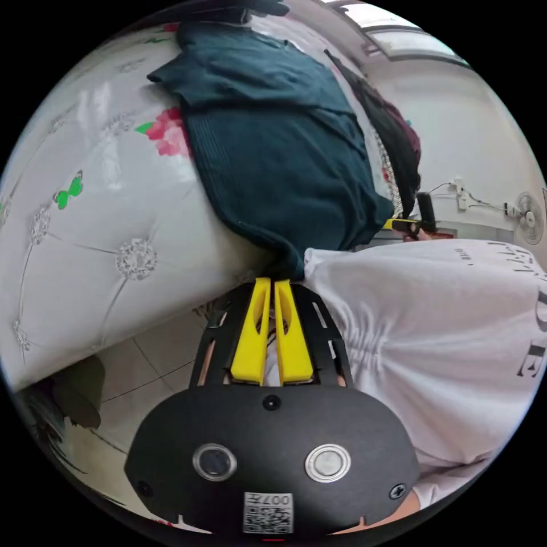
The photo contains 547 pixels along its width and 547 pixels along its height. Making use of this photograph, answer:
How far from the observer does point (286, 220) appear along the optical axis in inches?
6.80

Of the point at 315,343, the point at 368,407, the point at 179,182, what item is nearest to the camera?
the point at 368,407

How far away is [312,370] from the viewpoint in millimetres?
63

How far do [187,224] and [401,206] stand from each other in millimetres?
824

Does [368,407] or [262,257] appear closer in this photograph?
[368,407]

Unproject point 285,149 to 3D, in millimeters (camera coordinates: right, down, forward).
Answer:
(13, -163, 162)

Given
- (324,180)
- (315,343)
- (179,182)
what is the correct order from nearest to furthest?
(315,343) < (179,182) < (324,180)

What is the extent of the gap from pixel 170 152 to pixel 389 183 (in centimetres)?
75.0

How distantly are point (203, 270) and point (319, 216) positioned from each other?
6.36 inches

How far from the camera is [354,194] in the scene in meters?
0.261

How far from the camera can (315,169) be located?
0.193 m

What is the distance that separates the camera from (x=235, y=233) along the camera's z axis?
145 millimetres

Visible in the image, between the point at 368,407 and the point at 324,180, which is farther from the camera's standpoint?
the point at 324,180

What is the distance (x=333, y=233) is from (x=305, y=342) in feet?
0.671

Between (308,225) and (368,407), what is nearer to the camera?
(368,407)

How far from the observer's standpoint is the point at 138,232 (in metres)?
0.092

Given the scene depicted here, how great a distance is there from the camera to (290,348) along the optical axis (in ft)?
0.236

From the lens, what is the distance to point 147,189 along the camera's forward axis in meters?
0.091

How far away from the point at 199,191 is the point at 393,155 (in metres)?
0.794

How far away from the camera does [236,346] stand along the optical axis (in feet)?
0.234

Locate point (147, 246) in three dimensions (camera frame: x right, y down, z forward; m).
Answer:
(-0.098, -0.025, 0.098)

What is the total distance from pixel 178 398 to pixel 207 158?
168 mm

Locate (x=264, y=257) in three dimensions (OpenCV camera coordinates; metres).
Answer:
(-0.012, -0.023, 0.172)
